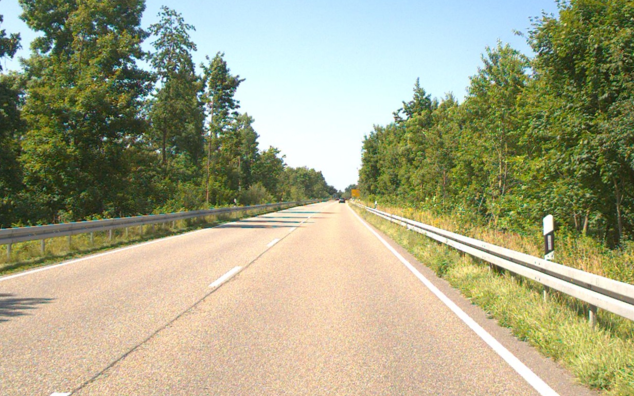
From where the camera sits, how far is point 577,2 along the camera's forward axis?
868 inches

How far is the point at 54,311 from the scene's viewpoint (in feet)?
36.0

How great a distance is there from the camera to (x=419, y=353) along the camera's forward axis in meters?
8.29

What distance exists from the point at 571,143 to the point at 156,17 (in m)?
44.1

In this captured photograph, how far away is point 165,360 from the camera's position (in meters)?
7.81

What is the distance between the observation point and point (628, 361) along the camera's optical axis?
263 inches

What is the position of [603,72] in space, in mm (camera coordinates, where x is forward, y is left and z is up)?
(21083, -7363, 3068)

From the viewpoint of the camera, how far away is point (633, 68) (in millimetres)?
20799

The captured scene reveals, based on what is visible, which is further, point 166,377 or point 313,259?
point 313,259

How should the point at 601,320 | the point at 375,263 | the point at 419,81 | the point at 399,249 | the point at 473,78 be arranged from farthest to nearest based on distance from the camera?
the point at 419,81 > the point at 473,78 > the point at 399,249 > the point at 375,263 > the point at 601,320

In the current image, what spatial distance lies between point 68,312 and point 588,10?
1662 cm

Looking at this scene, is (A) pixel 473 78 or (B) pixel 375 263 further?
(A) pixel 473 78

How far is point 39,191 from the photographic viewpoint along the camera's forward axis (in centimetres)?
4046

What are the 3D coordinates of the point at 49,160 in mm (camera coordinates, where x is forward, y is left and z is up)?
(43171, 13720, 1846)

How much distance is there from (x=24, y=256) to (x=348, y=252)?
8.49m

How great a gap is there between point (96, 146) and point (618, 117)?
2764 centimetres

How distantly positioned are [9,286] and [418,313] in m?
6.99

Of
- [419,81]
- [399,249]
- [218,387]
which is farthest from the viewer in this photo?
[419,81]

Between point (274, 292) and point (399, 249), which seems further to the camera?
point (399, 249)

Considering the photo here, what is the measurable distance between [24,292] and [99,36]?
31007 mm

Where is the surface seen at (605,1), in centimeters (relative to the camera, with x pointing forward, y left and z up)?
(2256, -794, 515)

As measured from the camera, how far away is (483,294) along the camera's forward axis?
12210mm

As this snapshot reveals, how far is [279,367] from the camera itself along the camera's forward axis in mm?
7467
